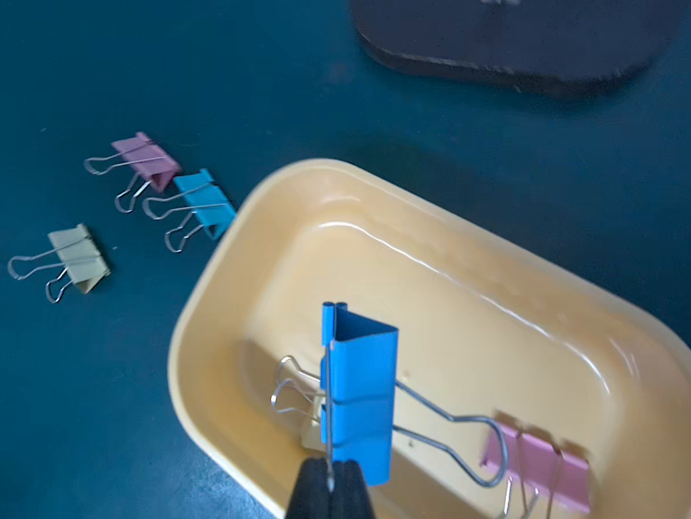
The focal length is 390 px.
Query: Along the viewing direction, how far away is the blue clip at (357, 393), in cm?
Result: About 13.1 centimetres from the camera.
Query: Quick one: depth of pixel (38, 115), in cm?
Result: About 36.8 centimetres.
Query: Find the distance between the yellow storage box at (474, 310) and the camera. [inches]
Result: Roughly 10.1 inches.
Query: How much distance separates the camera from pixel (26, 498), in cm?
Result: It's about 28.4 centimetres away.
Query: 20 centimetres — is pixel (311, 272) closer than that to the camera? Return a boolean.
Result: false
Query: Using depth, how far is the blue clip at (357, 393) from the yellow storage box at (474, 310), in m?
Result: 0.148 metres or so.
